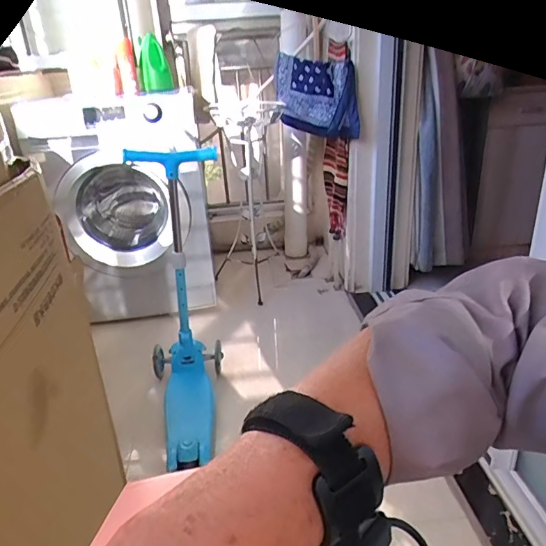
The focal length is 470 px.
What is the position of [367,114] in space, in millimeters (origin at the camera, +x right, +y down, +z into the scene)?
(306, -514, 1541)

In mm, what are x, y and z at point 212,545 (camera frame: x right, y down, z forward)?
(-22, 96, 168)

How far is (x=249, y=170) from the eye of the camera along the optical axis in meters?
1.839

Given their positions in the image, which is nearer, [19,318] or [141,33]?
[19,318]

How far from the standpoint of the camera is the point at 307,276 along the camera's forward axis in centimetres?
202.7

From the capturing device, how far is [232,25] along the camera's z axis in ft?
7.444

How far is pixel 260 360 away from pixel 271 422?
1.407 m

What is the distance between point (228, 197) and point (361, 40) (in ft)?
3.332

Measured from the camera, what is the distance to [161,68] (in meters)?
1.865

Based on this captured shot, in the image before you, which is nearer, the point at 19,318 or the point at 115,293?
the point at 19,318

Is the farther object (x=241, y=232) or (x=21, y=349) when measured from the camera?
(x=241, y=232)

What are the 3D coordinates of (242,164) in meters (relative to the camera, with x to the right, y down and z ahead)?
(-0.123, -0.441, 1.923)

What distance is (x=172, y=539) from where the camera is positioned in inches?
6.72

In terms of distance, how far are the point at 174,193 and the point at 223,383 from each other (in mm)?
588

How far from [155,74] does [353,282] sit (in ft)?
3.699

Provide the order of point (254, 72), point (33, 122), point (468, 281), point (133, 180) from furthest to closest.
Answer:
point (254, 72), point (133, 180), point (33, 122), point (468, 281)

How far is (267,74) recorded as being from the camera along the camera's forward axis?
214.6 cm

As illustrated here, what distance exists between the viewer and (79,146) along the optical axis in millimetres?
1566

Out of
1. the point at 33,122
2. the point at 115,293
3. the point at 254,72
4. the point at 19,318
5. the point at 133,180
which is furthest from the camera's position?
the point at 254,72

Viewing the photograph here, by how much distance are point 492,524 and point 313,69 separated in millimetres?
1438

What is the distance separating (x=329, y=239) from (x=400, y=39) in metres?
0.938

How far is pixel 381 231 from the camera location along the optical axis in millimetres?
1681

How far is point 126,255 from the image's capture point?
1590mm
